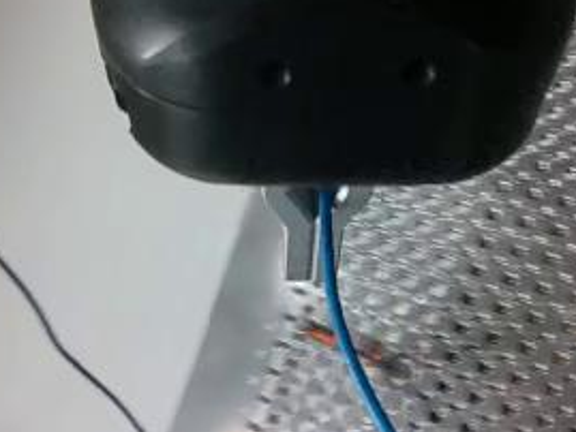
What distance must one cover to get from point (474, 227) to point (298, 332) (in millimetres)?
141

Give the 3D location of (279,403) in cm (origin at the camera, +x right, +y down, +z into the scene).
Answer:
(-0.6, 13.1, 45.3)

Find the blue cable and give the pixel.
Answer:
(341, 343)

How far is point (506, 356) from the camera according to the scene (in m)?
0.42

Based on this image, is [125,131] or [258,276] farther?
[125,131]

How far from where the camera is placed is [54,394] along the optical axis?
50.8 centimetres

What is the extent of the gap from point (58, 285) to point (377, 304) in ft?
0.87

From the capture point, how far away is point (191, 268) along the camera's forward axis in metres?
0.50

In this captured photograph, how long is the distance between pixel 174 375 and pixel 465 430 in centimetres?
20.8

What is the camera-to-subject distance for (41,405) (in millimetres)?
509

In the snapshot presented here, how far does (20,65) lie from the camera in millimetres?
611

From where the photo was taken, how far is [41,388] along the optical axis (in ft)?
1.69

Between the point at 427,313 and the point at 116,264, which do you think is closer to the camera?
the point at 427,313

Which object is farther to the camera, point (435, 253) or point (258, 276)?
point (258, 276)

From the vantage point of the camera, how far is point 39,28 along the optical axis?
61.9cm

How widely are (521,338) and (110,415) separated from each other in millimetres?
300

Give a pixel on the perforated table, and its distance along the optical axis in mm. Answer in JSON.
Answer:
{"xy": [549, 274], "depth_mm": 428}

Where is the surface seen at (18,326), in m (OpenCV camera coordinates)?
(-0.226, 0.093, 0.537)

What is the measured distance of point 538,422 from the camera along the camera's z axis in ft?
1.34
